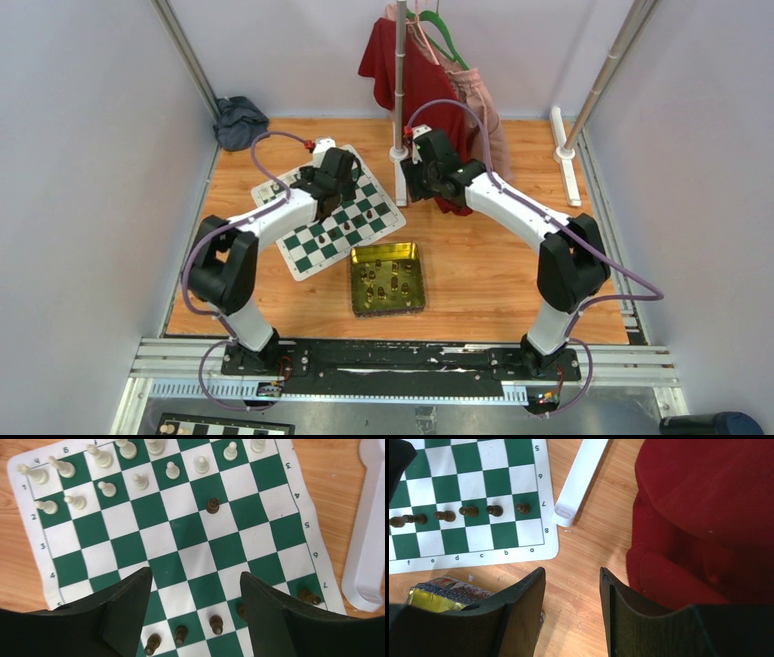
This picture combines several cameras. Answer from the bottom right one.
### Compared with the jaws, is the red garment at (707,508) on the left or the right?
For the red garment at (707,508), it's right.

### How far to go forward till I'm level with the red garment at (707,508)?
Close to 0.5 centimeters.

